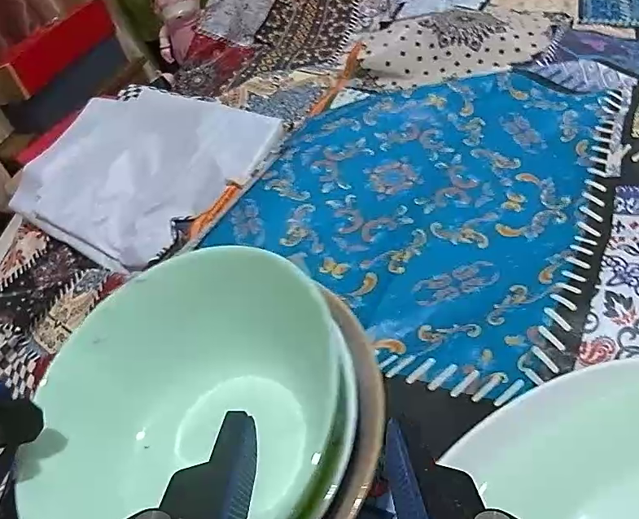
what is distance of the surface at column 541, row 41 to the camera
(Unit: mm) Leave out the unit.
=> 490
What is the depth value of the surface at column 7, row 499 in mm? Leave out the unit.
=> 226
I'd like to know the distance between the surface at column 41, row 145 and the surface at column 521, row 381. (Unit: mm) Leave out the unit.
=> 848
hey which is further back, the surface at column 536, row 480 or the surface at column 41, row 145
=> surface at column 41, row 145
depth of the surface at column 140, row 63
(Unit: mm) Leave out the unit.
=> 1017
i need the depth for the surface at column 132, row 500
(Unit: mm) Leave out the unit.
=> 178
